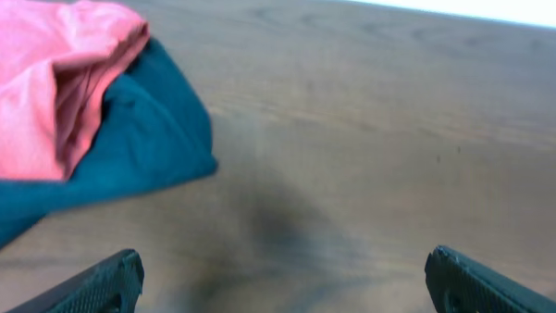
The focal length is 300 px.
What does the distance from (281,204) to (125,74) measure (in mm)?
207

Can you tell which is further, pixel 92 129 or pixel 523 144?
pixel 523 144

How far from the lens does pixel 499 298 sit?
6.4cm

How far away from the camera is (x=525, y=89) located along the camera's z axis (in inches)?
18.35

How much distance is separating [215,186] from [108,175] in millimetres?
96

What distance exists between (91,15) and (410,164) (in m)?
0.381

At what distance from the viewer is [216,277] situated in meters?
0.257

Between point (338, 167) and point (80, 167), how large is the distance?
0.248 metres

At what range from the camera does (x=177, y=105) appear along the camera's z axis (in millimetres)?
323

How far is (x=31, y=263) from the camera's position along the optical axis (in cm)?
25.0

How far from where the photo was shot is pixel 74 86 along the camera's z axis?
0.264 metres

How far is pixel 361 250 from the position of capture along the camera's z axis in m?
0.283

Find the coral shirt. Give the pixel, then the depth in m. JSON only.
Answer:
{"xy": [33, 93], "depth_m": 0.216}

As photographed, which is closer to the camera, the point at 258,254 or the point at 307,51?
the point at 258,254

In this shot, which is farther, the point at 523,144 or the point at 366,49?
the point at 366,49

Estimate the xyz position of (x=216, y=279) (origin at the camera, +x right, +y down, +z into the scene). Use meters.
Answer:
(-0.052, 0.105, 0.256)

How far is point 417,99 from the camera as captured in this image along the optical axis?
0.424 m

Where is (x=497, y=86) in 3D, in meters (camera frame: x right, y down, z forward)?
(0.348, -0.111, 0.463)
